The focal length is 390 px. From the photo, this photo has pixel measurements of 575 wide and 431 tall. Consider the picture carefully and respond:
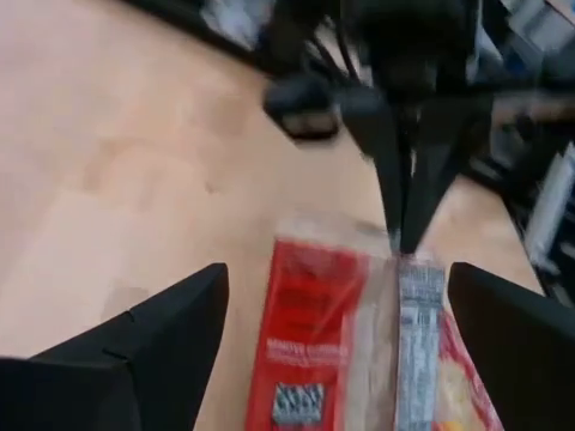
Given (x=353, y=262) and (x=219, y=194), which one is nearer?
(x=353, y=262)

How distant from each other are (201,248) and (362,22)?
16.0 centimetres

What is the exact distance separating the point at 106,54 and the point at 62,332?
23.4cm

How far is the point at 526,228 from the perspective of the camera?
479 millimetres

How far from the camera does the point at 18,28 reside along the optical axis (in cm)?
29.5

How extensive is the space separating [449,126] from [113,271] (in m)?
0.19

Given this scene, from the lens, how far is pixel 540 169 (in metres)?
0.48

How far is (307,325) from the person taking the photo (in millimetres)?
170

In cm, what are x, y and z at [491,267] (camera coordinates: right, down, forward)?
(21.6, 5.5, 39.8)

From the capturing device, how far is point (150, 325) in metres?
0.07

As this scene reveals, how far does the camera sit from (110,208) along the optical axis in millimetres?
238

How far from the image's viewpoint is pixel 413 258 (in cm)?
19.0

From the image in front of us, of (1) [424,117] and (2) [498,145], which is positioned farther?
(2) [498,145]

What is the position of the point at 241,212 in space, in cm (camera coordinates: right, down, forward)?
(-3.3, -0.2, 28.4)

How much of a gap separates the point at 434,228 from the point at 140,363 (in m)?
0.37

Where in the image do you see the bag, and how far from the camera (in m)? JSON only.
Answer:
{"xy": [356, 317], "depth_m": 0.177}

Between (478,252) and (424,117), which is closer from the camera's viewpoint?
(424,117)

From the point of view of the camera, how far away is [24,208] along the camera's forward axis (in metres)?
0.21
